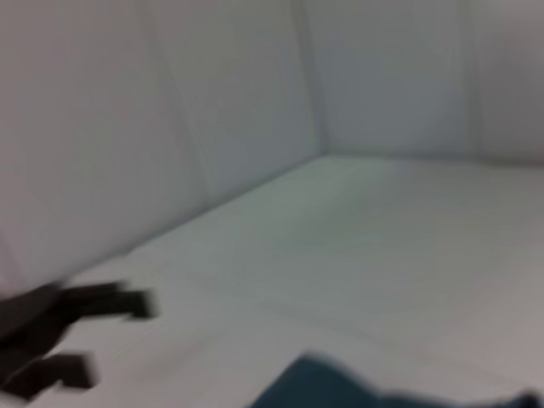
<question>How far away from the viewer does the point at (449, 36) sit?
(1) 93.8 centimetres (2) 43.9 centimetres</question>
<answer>1</answer>
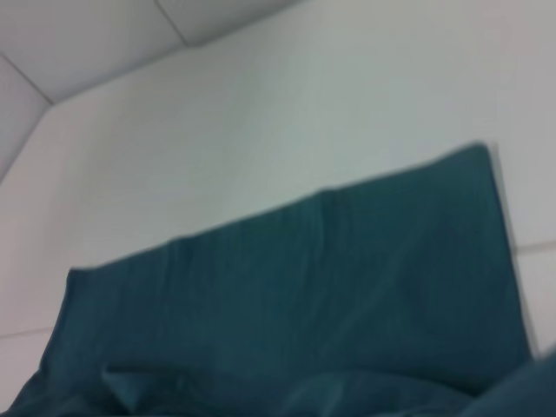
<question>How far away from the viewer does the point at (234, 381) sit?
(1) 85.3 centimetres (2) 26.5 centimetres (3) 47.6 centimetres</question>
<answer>3</answer>
